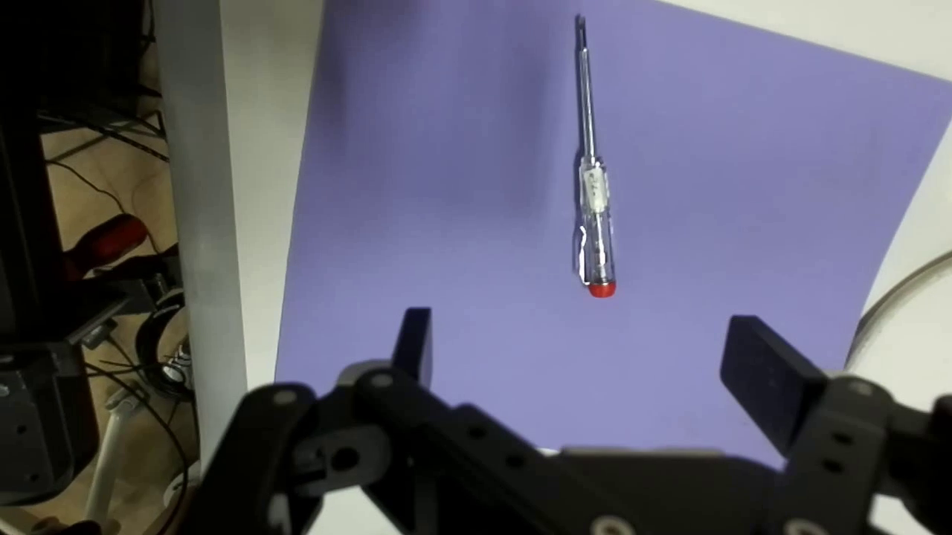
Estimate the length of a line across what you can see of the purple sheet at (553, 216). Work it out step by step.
True size ≈ 32.7 cm
Opposite edges: (300, 176), (877, 268)
Apparent size = sqrt((877 - 300)^2 + (268 - 176)^2) = 584 px
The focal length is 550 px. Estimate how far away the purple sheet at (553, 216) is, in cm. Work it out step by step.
Depth = focal length * true size / apparent size = 550 * 32.7 / 584 = 30.8 cm
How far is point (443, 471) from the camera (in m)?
0.090
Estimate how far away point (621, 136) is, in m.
0.284
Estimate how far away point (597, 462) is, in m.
0.095
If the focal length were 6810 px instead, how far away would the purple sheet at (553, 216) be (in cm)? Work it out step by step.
Depth = focal length * true size / apparent size = 6810 * 32.7 / 584 = 381.3 cm
